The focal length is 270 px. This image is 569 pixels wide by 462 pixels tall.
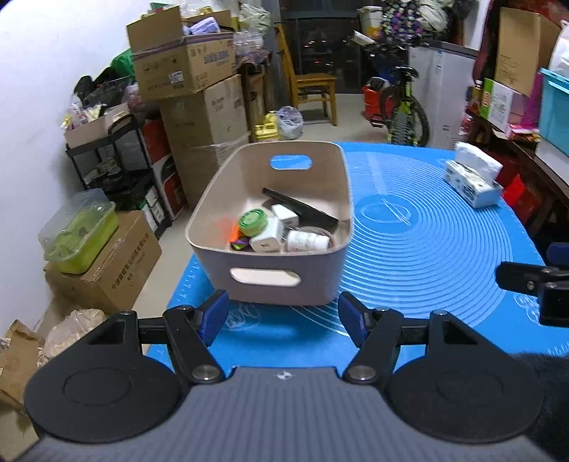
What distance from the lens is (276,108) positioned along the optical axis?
226.1 centimetres

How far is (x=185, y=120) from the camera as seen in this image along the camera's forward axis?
1000 millimetres

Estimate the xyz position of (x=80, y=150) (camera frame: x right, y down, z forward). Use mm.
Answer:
(-839, -333, 803)

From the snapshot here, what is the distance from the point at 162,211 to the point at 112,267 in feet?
1.540

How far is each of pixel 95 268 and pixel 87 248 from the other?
0.247 ft

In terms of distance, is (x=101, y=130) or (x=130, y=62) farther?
(x=130, y=62)

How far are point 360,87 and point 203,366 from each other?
138.53 inches

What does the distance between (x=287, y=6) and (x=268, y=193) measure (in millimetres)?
3055

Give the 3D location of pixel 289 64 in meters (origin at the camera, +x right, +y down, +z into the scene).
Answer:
(0.032, -1.309, 1.778)

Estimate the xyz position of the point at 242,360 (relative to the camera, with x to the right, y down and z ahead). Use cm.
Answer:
(-5.3, 15.8, 29.7)

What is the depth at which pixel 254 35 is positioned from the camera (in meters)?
1.222

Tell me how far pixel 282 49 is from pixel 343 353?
85.03 inches

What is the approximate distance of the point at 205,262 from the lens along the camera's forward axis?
304 millimetres

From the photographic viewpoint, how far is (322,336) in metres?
0.314

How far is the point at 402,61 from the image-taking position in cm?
120.8

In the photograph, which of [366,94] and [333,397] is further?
[366,94]

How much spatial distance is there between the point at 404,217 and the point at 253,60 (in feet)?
3.925

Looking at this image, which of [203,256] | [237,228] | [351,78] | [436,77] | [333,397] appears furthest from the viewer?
[351,78]

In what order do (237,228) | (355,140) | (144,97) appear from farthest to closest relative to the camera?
(355,140) > (144,97) > (237,228)

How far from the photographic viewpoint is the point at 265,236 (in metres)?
0.411

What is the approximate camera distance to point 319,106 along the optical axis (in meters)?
2.585

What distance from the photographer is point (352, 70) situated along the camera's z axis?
277.7 cm

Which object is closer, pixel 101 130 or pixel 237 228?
pixel 237 228
